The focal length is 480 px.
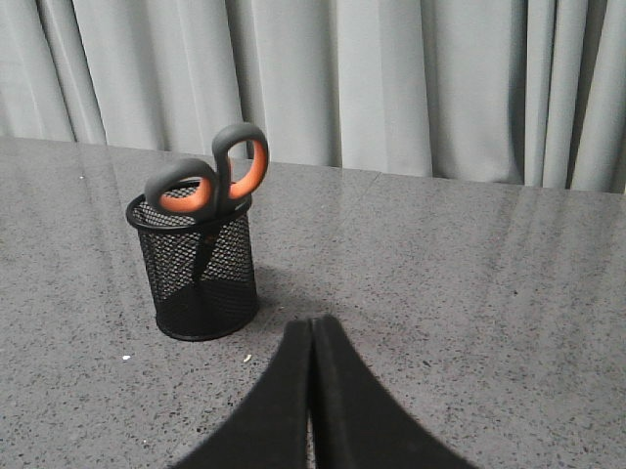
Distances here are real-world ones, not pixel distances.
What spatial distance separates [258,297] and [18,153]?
63.3 cm

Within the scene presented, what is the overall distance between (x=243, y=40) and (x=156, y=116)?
205mm

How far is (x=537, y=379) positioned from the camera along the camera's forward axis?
1.023 feet

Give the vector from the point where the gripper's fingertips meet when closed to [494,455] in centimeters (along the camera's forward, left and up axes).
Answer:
(14.7, -9.6, -9.5)

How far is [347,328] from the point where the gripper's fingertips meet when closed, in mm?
253

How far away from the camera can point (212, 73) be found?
70.5 cm

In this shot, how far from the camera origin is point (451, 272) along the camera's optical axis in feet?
1.417

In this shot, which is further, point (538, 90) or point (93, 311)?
point (538, 90)

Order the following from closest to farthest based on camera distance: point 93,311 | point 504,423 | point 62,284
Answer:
point 504,423
point 93,311
point 62,284

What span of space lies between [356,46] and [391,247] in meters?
0.299

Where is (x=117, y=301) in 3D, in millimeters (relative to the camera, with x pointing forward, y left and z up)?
(408, 169, -65)

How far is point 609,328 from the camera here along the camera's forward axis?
0.354 meters

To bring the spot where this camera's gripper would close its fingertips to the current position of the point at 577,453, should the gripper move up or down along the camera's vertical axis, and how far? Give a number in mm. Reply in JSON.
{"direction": "down", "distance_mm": 93}

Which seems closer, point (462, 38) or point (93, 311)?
point (93, 311)

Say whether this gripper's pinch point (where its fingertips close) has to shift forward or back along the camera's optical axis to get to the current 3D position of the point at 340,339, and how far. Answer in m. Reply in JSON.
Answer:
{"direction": "back", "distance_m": 0.017}

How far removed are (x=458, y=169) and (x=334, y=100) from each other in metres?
0.208

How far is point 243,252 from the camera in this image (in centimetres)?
35.5

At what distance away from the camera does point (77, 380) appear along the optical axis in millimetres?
326

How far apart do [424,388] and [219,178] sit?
0.186m

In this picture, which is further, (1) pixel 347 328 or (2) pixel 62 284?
(2) pixel 62 284

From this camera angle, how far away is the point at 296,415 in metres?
0.073

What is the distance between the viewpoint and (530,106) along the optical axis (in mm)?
599

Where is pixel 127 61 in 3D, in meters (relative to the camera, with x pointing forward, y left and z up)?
(0.748, 0.293, 0.253)

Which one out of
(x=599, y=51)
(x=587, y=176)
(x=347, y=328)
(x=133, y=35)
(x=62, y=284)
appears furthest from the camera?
(x=133, y=35)

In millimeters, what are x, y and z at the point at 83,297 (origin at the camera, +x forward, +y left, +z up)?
(416, 201, -63)

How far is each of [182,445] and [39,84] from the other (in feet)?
2.530

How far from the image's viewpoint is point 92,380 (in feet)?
1.068
